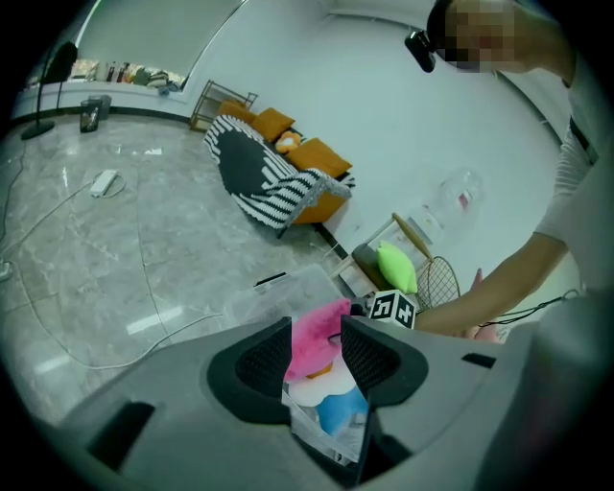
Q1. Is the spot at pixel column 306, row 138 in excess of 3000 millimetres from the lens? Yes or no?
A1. no

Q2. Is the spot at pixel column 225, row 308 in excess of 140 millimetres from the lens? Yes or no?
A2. yes

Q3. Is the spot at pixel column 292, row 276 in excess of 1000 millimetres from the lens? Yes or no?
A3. no

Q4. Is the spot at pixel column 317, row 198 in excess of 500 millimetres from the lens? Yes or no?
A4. yes

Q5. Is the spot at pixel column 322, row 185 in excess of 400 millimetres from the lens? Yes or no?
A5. yes

